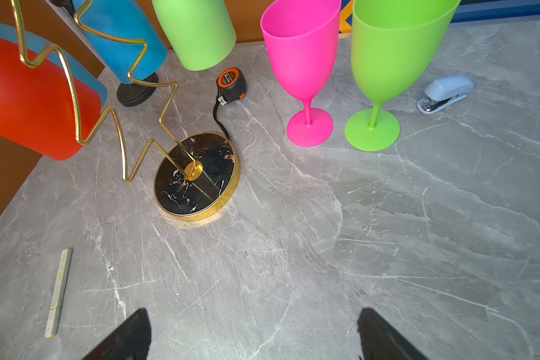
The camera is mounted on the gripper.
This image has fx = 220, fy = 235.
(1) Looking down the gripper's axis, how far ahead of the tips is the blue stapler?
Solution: 25.8 centimetres more.
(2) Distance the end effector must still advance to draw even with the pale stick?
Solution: 19.9 centimetres along the approach axis.
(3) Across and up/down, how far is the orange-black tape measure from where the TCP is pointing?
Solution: Adjust 4.9 centimetres to the left and 7.3 centimetres up.
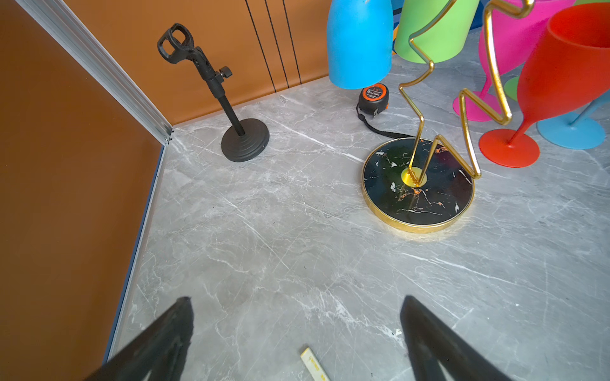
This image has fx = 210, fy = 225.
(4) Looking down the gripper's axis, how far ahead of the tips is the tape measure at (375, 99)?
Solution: 37.8 centimetres more.
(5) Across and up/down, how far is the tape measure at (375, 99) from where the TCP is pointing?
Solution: Adjust 14.8 centimetres to the right and 4.4 centimetres up.
